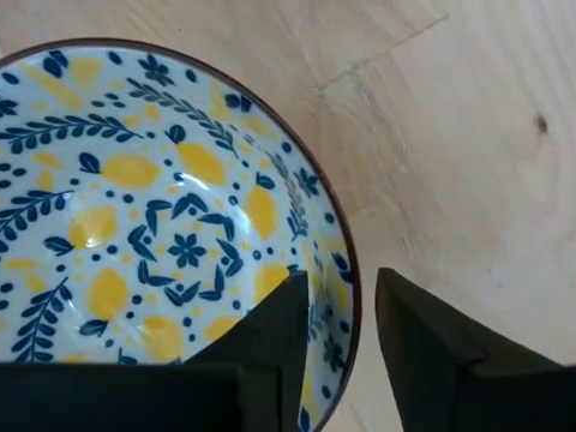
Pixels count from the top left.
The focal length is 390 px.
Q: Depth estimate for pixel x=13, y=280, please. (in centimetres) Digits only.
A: 13.0
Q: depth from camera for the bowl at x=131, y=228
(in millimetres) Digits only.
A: 141
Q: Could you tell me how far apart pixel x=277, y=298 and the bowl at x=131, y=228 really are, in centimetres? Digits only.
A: 8.0
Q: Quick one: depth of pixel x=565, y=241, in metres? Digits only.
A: 0.133
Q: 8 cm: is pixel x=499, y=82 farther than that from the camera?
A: yes
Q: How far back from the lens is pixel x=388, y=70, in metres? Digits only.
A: 0.132
